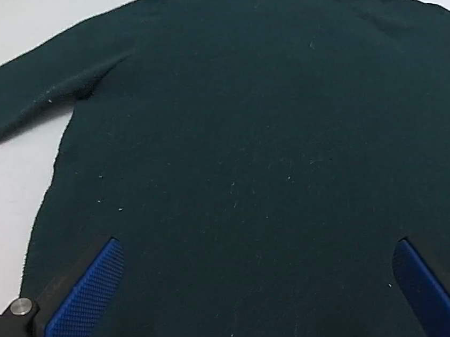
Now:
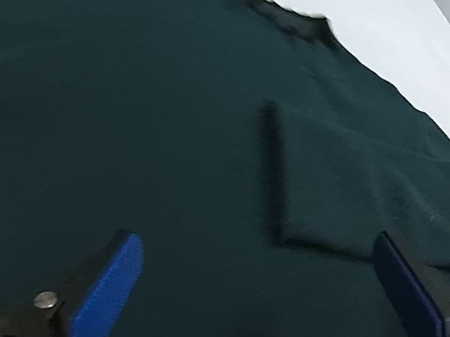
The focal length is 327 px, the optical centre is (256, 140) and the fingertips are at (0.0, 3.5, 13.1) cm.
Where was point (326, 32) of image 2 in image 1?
out of view
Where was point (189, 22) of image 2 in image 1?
[248, 5]
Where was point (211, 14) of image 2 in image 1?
out of view
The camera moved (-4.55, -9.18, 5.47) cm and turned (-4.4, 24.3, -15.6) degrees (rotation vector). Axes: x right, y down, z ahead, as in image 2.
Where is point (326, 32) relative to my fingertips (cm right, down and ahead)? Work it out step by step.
In image 1: out of view, so can't triangulate
Estimated depth ≈ 33.6 cm
Right of the camera ≈ 7.6 cm
Down from the camera ≈ -11.8 cm
From the fingertips = (right, down, depth) - fingertips = (7.6, -11.8, 33.6) - (0.0, 3.5, 13.1) = (7.6, -15.3, 20.5) cm
Between the fingers? no
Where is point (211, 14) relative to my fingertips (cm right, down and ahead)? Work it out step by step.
In image 1: out of view, so can't triangulate
Estimated depth ≈ 25.8 cm
Right of the camera ≈ -3.7 cm
Down from the camera ≈ -10.6 cm
From the fingertips = (right, down, depth) - fingertips = (-3.7, -10.6, 25.8) - (0.0, 3.5, 13.1) = (-3.7, -14.1, 12.7) cm
Between the fingers? no
